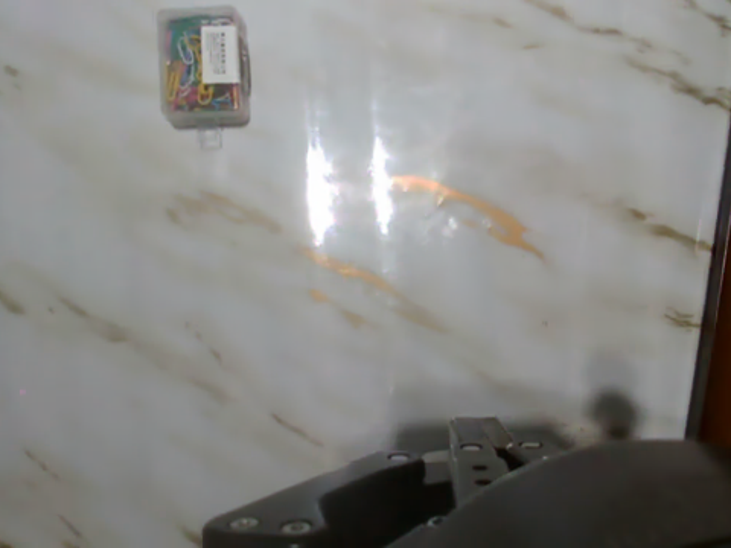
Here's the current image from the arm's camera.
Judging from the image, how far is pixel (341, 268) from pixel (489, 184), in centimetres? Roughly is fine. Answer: 11 centimetres
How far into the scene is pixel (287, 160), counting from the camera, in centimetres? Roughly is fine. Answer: 45 centimetres
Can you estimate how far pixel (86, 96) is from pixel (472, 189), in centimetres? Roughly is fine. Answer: 26 centimetres
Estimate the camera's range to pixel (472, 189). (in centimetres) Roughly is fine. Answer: 44 centimetres
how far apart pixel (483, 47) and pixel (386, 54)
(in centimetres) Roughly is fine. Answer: 6 centimetres
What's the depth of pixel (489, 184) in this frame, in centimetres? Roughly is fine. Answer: 44 centimetres
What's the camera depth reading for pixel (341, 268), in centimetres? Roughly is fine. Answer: 44 centimetres
